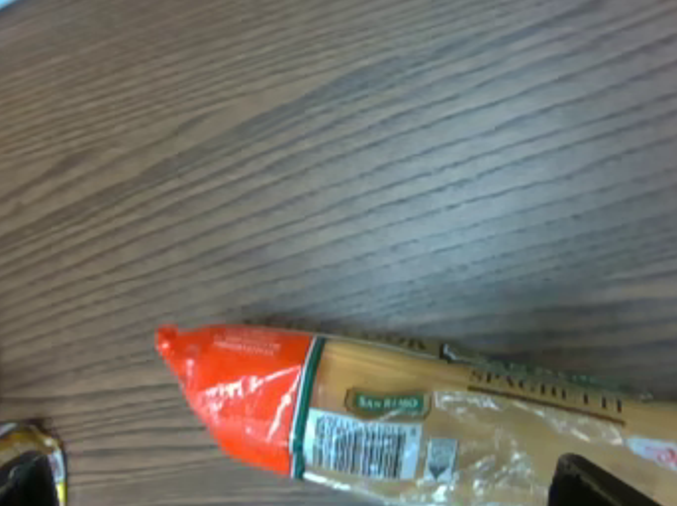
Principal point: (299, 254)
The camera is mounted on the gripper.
Q1. vector from the fingertips to the barcode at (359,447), camera axes (x right, y down, z forward), in metres?
A1. (0.023, 0.039, 0.149)

